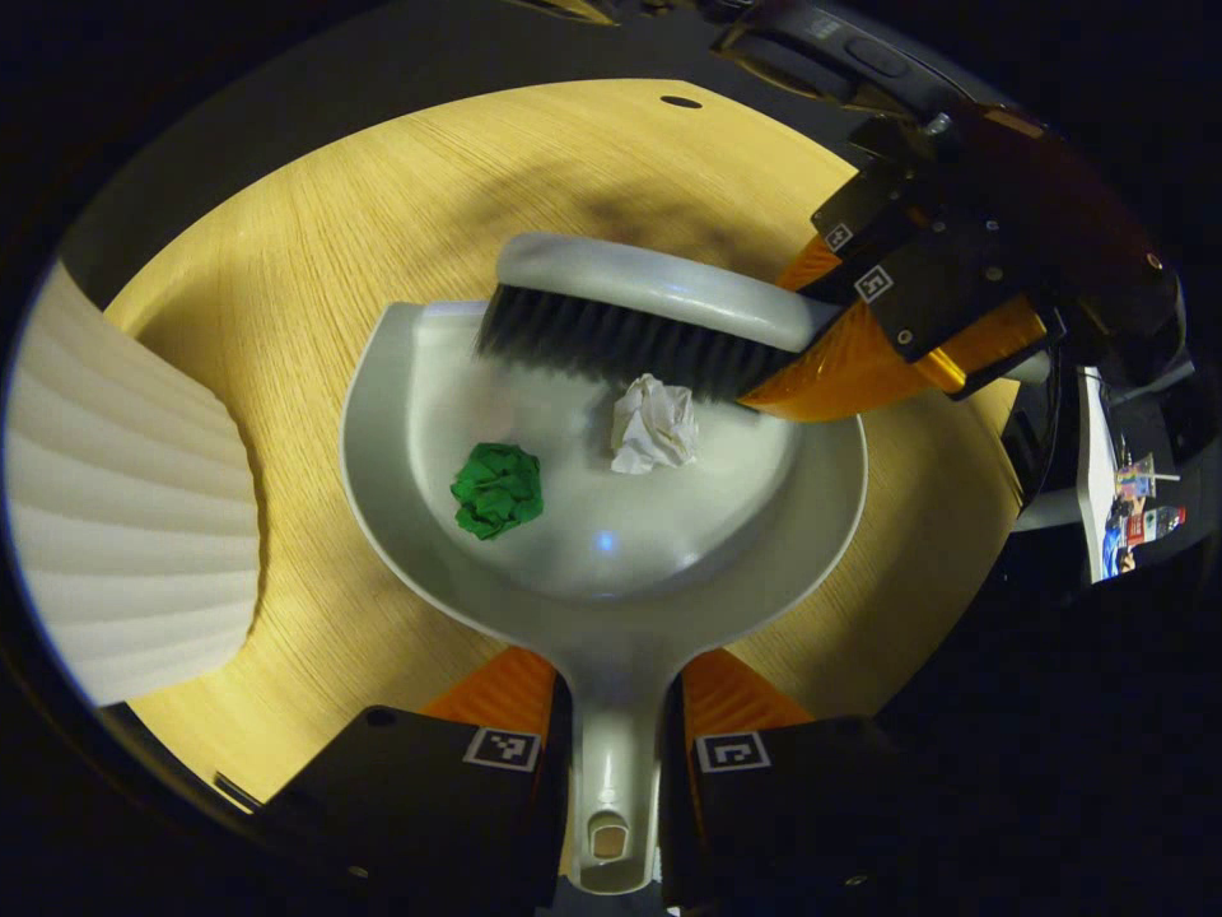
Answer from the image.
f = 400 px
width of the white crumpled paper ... 1.3 inches
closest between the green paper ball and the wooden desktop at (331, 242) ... the green paper ball
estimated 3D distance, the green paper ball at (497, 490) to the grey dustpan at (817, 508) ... 5.1 inches
